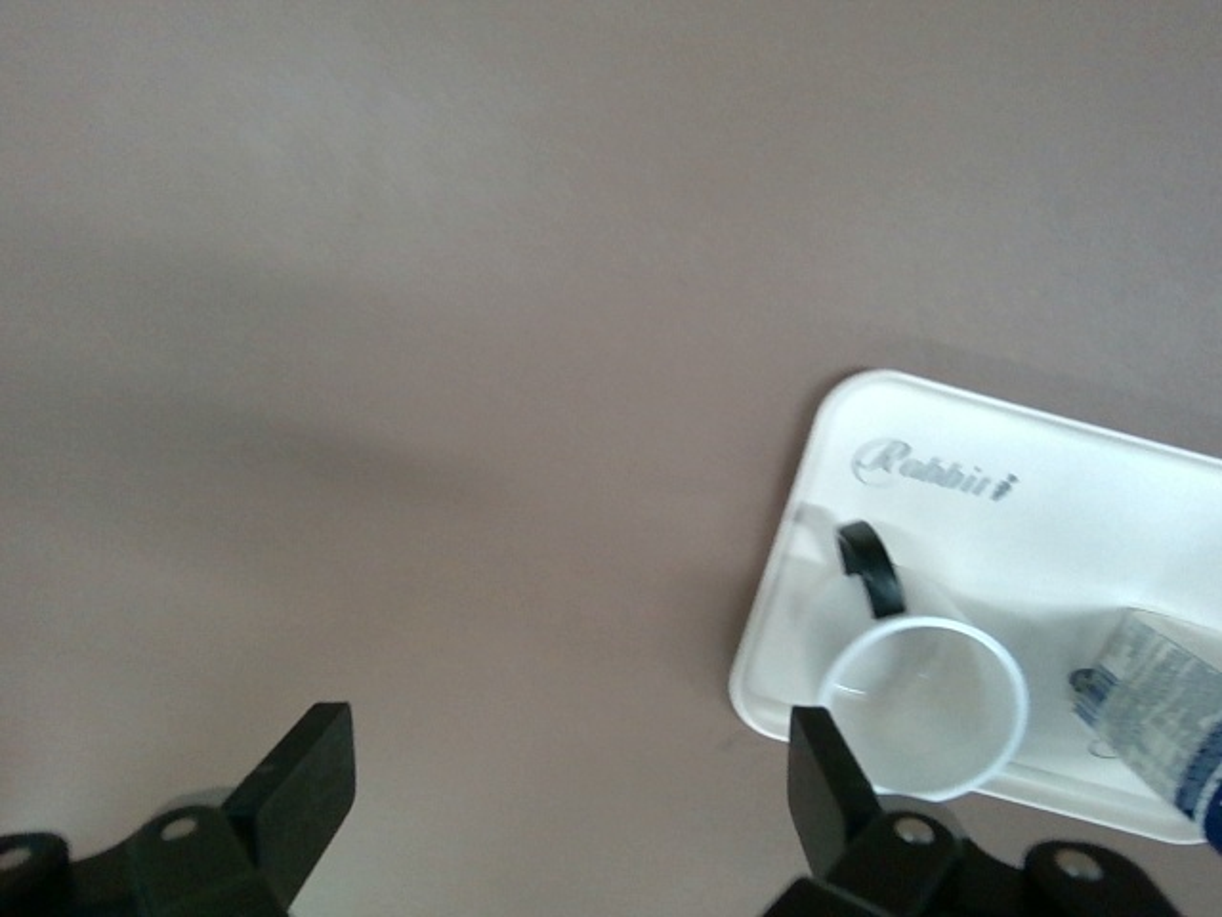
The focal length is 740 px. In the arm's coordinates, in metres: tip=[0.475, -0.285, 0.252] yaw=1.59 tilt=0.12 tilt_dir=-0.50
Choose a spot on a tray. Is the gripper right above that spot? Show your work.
Tray: at (936, 459)
Spot straight below the gripper: (626, 489)
Error right in the picture ≈ 0.168 m
Error up in the picture ≈ 0.018 m
Picture right, in the arm's axes = (cos(yaw), sin(yaw)) = (cos(1.59), sin(1.59)) = (-0.019, 1.000)
Picture up, in the arm's axes = (-sin(yaw), cos(yaw)) = (-1.000, -0.019)
Move = error right × picture right + error up × picture up = 0.168 × (-0.019, 1.000) + 0.018 × (-1.000, -0.019) = (-0.021, 0.168) m
Target = tip + move = (0.475, -0.285) + (-0.021, 0.168) = (0.454, -0.117) m
Distance to move = √((-0.021)² + 0.168²) = 0.169 m
Lined up (within 0.02 m)? 0.169 ≥ 0.02, so no
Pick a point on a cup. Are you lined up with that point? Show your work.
Cup: at (925, 705)
Spot straight below the gripper: (626, 489)
Error right in the picture ≈ 0.164 m
Error up in the picture ≈ -0.116 m
Picture right, in the arm's axes = (cos(yaw), sin(yaw)) = (cos(1.59), sin(1.59)) = (-0.019, 1.000)
Picture up, in the arm's axes = (-sin(yaw), cos(yaw)) = (-1.000, -0.019)
Move = error right × picture right + error up × picture up = 0.164 × (-0.019, 1.000) + (-0.116) × (-1.000, -0.019) = (0.113, 0.166) m
Target = tip + move = (0.475, -0.285) + (0.113, 0.166) = (0.588, -0.119) m
Distance to move = √(0.113² + 0.166²) = 0.201 m
Lined up (within 0.02 m)? 0.201 ≥ 0.02, so no
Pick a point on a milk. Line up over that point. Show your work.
Milk: at (1169, 709)
Spot straight below the gripper: (626, 489)
Error right in the picture ≈ 0.271 m
Error up in the picture ≈ -0.100 m
Picture right, in the arm's axes = (cos(yaw), sin(yaw)) = (cos(1.59), sin(1.59)) = (-0.019, 1.000)
Picture up, in the arm's axes = (-sin(yaw), cos(yaw)) = (-1.000, -0.019)
Move = error right × picture right + error up × picture up = 0.271 × (-0.019, 1.000) + (-0.100) × (-1.000, -0.019) = (0.095, 0.273) m
Target = tip + move = (0.475, -0.285) + (0.095, 0.273) = (0.570, -0.012) m
Distance to move = √(0.095² + 0.273²) = 0.289 m
Already lined up (within 0.02 m)? 0.289 ≥ 0.02, so no
